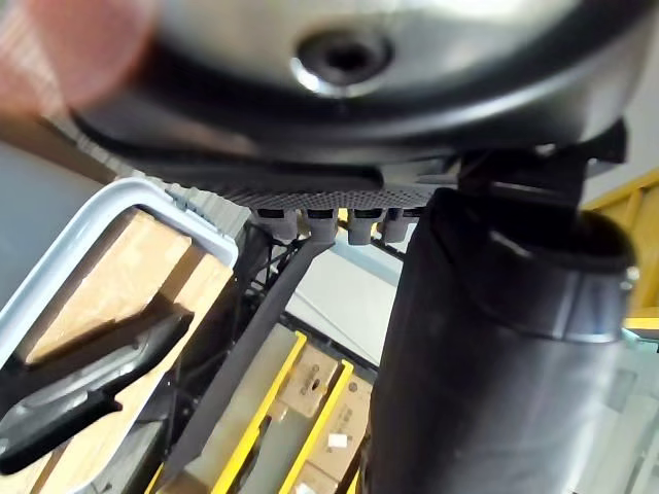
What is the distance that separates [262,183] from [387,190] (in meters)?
0.028

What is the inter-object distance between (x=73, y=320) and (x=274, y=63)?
0.499m

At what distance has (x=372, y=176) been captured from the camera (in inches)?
2.42

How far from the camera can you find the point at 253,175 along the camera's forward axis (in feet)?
0.199

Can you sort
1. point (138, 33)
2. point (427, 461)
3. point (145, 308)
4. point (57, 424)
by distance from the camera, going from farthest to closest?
point (145, 308) > point (57, 424) > point (427, 461) > point (138, 33)

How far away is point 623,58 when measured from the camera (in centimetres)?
3.9

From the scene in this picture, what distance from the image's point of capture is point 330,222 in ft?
0.389

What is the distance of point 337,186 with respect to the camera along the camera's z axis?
0.219 feet

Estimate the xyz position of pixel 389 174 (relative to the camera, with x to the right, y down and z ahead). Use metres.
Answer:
(0.009, -0.018, 0.061)

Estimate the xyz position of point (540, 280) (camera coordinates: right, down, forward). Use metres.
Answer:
(0.029, 0.002, 0.046)

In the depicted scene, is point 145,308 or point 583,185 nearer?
point 583,185

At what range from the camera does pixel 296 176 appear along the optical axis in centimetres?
6.1

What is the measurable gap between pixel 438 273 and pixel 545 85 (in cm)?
3.1

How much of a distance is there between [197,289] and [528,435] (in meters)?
0.648

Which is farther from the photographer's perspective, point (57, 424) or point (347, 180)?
point (57, 424)

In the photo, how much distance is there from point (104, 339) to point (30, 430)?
12.8 centimetres

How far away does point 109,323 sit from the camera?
1.477 feet

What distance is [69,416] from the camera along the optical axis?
406 millimetres

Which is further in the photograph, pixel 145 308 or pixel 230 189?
pixel 145 308

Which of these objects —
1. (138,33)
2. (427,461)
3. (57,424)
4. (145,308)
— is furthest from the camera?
(145,308)

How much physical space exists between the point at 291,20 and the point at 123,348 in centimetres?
53.3

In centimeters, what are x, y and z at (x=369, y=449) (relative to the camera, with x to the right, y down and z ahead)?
(0.7, 5.0, 8.4)

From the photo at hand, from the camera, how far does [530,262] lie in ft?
0.150
